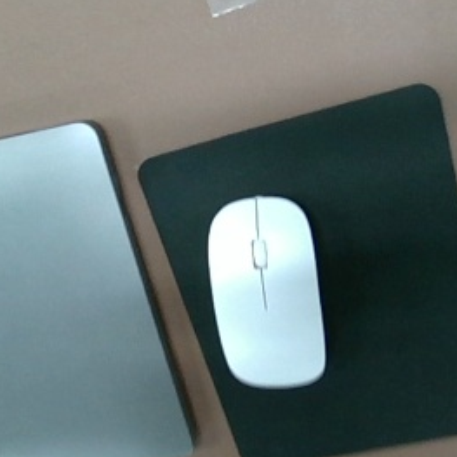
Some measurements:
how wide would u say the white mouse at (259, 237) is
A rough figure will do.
~6 cm
